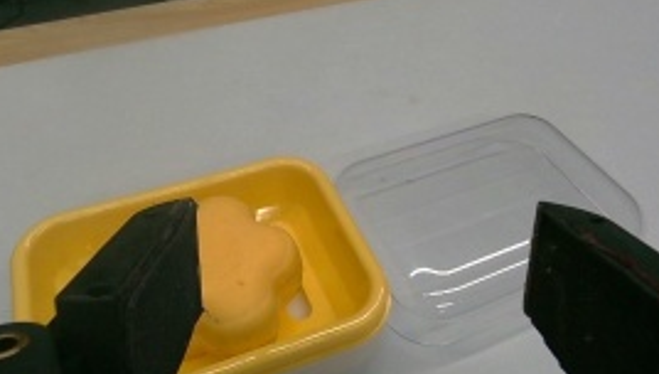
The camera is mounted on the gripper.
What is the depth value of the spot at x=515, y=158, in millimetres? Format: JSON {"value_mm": 444}
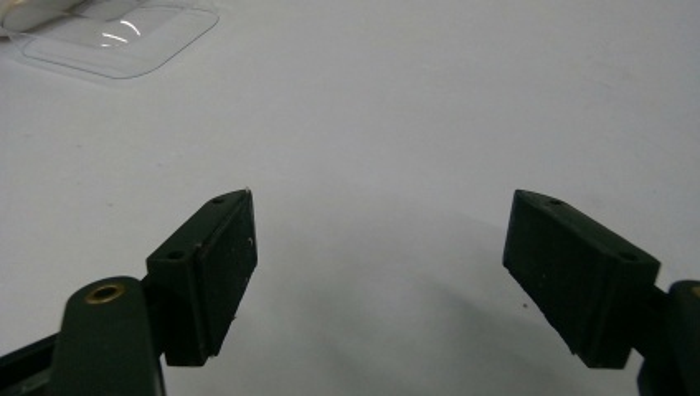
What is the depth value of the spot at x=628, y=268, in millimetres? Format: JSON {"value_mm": 67}
